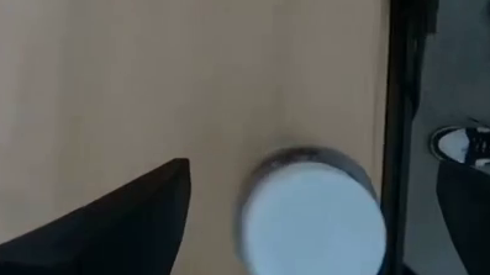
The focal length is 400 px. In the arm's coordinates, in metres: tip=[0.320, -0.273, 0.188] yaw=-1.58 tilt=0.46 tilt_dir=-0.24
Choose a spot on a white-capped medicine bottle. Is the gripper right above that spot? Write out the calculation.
White-capped medicine bottle: pixel (314, 234)
Going straight down, the gripper lands at: (301, 175)
Offset right in the picture ~ 0.005 m
Offset up in the picture ~ -0.021 m
Picture right, in the arm's axes = (cos(yaw), sin(yaw)) = (cos(-1.58), sin(-1.58)) = (-0.009, -1.000)
Picture up, in the arm's axes = (-sin(yaw), cos(yaw)) = (1.000, -0.009)
Move = offset right * picture right + offset up * picture up = 0.005 * (-0.009, -1.000) + (-0.021) * (1.000, -0.009) = (-0.021, -0.005) m
New position = tip + move = (0.320, -0.273) + (-0.021, -0.005) = (0.299, -0.278) m
Distance to move = sqrt((-0.021)**2 + (-0.005)**2) = 0.022 m
Lined up (within 0.02 m)? 0.022 >= 0.02, so no
